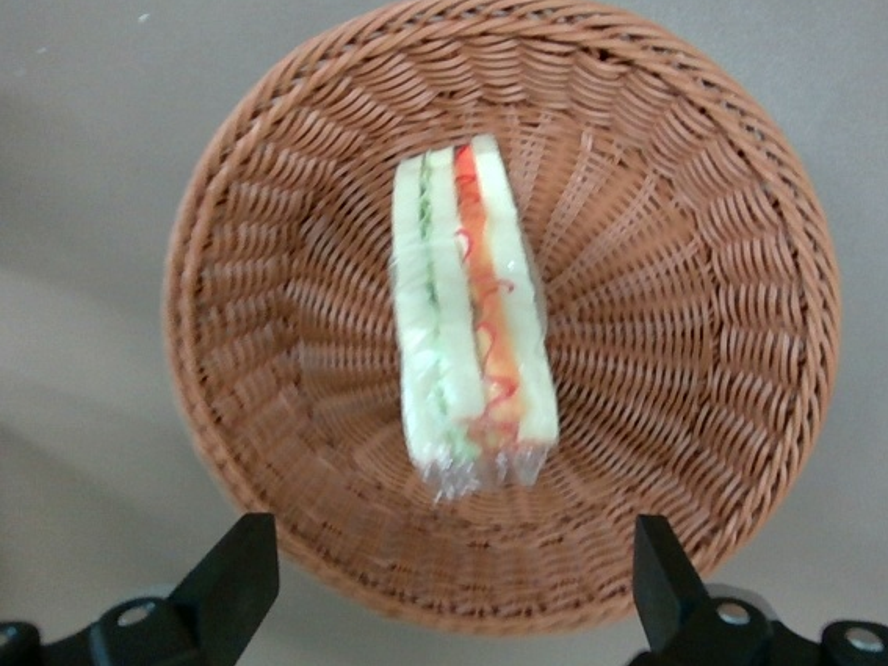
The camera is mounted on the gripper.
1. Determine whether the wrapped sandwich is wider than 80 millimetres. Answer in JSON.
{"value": false}
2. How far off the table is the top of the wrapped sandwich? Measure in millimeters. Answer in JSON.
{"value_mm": 133}
